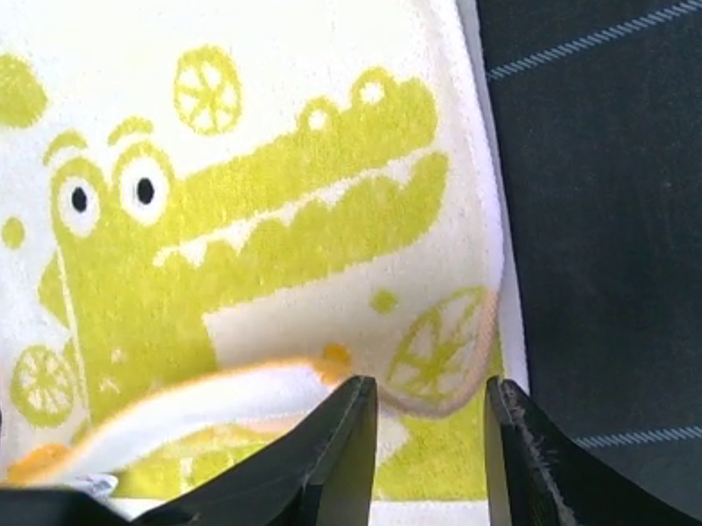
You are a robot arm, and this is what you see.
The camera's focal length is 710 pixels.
Left or right of the gripper: the towel at (200,99)?
left
How much more forward travel do the fingers need to be level with the towel at (200,99)?
12.8 cm
